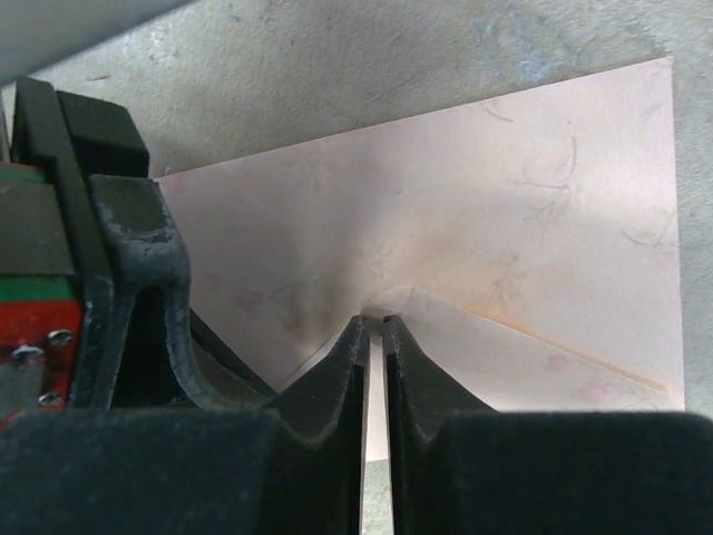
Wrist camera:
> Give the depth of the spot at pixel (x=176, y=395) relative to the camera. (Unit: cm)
Its depth is about 8.7 centimeters.
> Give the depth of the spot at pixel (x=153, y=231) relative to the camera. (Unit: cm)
Its depth is about 6.6 centimeters.
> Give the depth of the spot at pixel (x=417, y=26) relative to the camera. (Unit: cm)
Its depth is about 12.1 centimeters.
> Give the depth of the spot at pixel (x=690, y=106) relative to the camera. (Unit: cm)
Its depth is about 11.9 centimeters.
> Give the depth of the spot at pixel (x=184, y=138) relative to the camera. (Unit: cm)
Its depth is about 14.0 centimeters.
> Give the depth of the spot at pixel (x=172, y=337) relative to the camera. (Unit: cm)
Its depth is about 7.4 centimeters.
